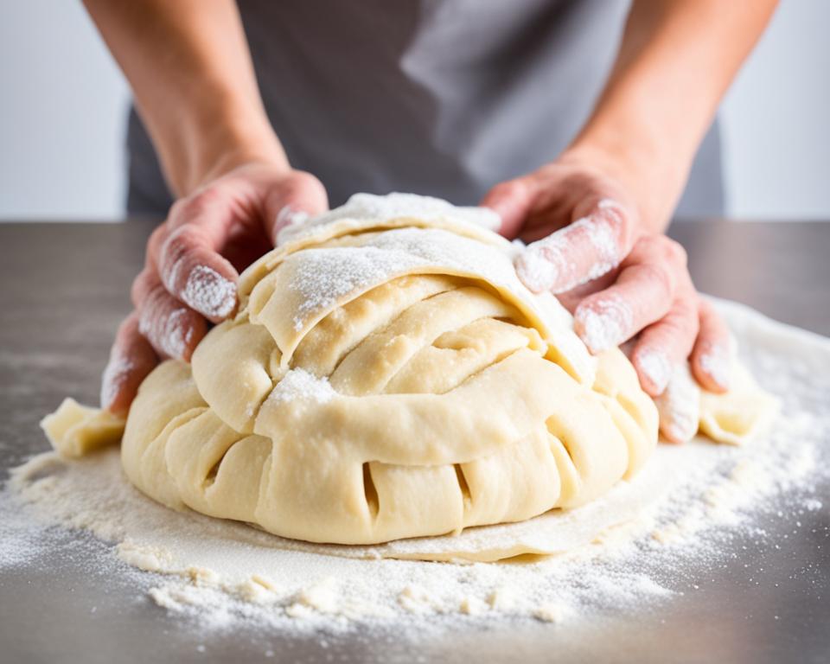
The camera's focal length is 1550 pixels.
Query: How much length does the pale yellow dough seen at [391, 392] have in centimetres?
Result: 30.0
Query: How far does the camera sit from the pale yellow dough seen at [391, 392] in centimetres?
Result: 74.2
